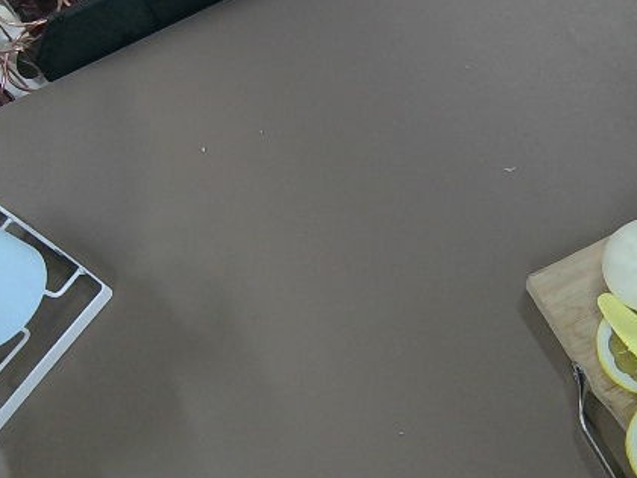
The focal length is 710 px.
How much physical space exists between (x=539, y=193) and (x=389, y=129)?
4.72 inches

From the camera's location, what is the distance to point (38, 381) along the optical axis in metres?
0.493

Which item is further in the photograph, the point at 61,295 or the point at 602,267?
the point at 61,295

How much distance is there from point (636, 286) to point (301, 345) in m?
0.212

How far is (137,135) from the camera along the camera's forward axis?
0.566 meters

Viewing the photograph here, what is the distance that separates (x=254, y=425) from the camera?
1.489 ft

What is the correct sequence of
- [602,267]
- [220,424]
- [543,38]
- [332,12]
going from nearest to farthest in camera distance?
1. [602,267]
2. [220,424]
3. [543,38]
4. [332,12]

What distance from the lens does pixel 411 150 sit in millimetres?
518

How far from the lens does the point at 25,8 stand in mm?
666

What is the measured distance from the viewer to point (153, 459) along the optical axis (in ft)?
1.498

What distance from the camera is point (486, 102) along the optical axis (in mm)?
524

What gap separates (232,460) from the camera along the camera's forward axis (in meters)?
0.447

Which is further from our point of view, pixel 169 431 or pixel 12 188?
pixel 12 188

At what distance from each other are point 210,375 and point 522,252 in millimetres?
225

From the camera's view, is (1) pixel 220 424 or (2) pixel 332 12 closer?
(1) pixel 220 424

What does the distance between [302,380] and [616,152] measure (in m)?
0.269

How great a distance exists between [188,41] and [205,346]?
0.873 feet

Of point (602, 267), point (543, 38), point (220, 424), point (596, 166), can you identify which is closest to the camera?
point (602, 267)

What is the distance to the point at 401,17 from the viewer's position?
0.569m

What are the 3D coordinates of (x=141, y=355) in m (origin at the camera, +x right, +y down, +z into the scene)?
(-0.121, 0.080, 0.488)

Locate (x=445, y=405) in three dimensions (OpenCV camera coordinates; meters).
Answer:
(0.079, 0.104, 0.438)

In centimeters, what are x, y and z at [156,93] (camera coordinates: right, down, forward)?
(-13.1, -11.8, 57.9)

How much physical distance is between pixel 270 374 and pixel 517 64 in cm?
29.5
